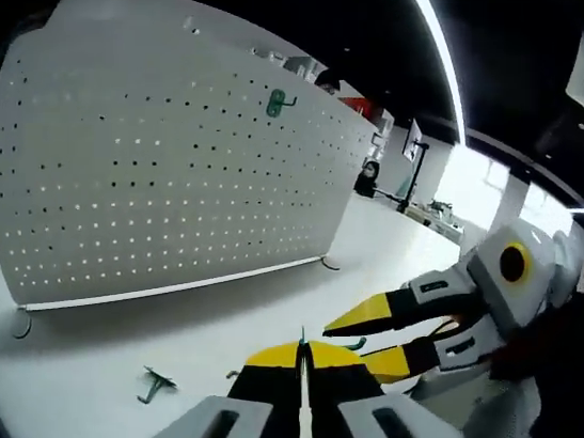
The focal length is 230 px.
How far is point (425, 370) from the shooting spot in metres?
0.095

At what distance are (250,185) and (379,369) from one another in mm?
303

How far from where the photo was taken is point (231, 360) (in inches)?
9.62

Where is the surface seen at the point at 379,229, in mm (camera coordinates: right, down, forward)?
(444, 48, 1090)

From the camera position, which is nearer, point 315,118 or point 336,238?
point 315,118

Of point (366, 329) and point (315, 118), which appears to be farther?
point (315, 118)

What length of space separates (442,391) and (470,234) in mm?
4746

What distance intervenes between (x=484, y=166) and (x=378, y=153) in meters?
2.601

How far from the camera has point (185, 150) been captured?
0.253 metres

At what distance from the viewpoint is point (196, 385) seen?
0.633ft

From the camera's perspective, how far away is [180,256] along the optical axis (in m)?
0.314

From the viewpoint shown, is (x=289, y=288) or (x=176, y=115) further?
(x=289, y=288)

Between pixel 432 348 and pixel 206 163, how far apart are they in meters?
0.311

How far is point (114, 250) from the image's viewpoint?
0.233 metres

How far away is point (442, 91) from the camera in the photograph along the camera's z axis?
2.756 meters

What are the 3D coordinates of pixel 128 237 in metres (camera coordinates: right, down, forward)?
(-0.218, 0.020, 0.244)

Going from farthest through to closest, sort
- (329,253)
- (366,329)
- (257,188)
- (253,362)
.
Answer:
(329,253)
(257,188)
(366,329)
(253,362)

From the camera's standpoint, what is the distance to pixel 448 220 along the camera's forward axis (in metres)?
3.084

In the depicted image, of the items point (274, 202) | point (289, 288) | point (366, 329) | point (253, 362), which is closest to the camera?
point (253, 362)

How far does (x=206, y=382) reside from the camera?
0.658 feet

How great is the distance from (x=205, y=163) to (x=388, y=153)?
17.865 feet

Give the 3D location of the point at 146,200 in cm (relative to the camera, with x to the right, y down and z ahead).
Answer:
(-18.5, -2.7, 24.5)

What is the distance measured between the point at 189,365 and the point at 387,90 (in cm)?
468.1
